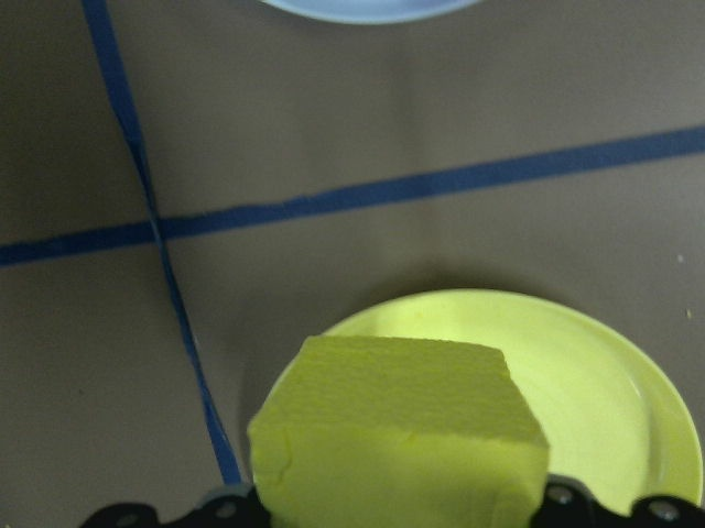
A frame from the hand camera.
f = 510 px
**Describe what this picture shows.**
A gripper holds a yellow foam-like block over a yellow plate on a greyish-brown surface marked with crossing strips of blue tape, with the edge of a pale plate or dish at the top.

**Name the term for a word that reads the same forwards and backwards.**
A palindrome

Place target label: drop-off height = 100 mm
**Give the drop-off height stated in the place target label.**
100 mm

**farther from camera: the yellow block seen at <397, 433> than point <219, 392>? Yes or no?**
no

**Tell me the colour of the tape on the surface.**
The tape is blue.

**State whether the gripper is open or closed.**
Closed around a block

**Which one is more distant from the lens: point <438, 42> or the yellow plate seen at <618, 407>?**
the yellow plate seen at <618, 407>

